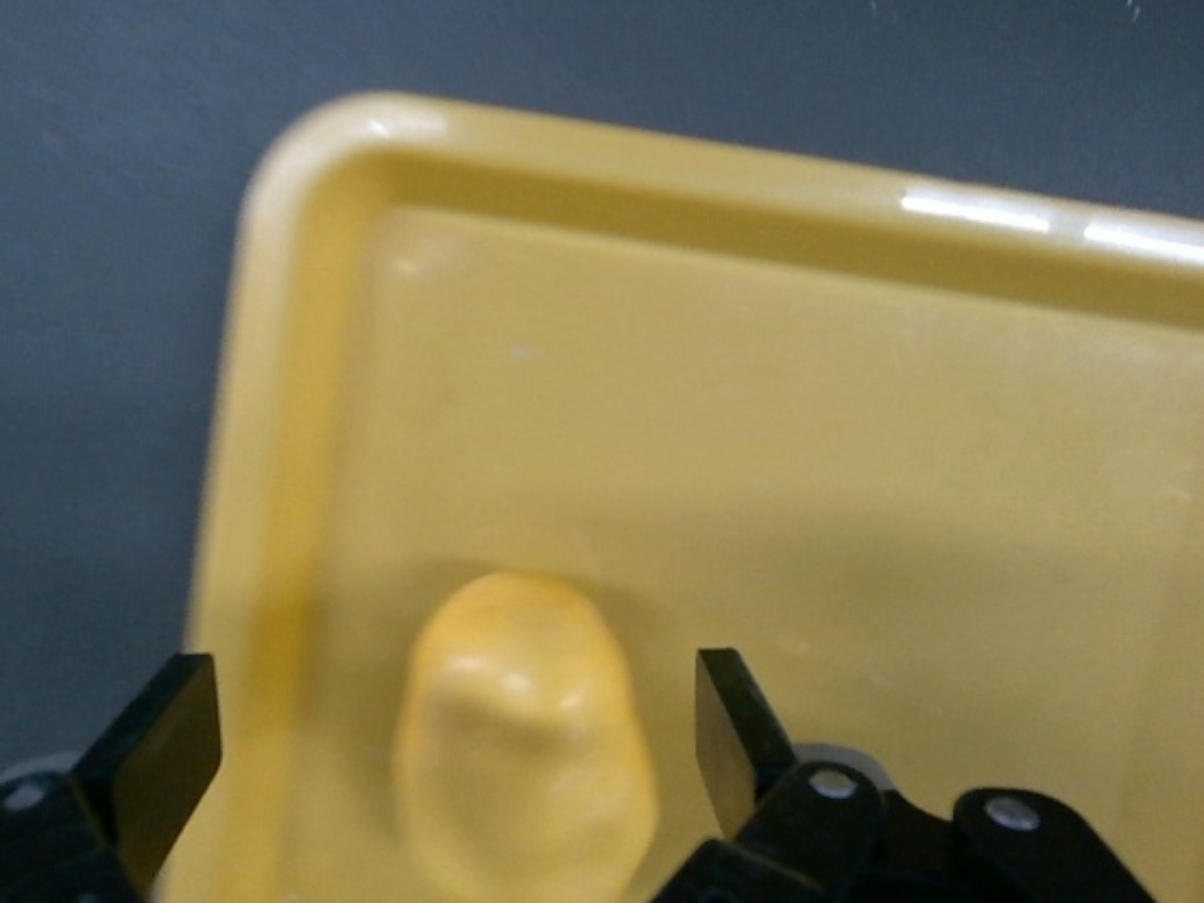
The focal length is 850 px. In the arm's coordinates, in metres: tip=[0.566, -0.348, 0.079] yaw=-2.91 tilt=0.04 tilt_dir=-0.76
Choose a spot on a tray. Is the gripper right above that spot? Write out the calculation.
Tray: at (851, 424)
Spot straight below the gripper: (475, 634)
Error right in the image ≈ 0.105 m
Error up in the image ≈ 0.045 m
Image right, in the arm's axes = (cos(yaw), sin(yaw)) = (cos(-2.91), sin(-2.91)) = (-0.973, -0.230)
Image up, in the arm's axes = (-sin(yaw), cos(yaw)) = (0.230, -0.973)
Move = error right × image right + error up × image up = 0.105 × (-0.973, -0.230) + 0.045 × (0.230, -0.973) = (-0.092, -0.068) m
Target = tip + move = (0.566, -0.348) + (-0.092, -0.068) = (0.474, -0.416) m
Distance to move = √((-0.092)² + (-0.068)²) = 0.114 m
Lined up (within 0.02 m)? 0.114 ≥ 0.02, so no
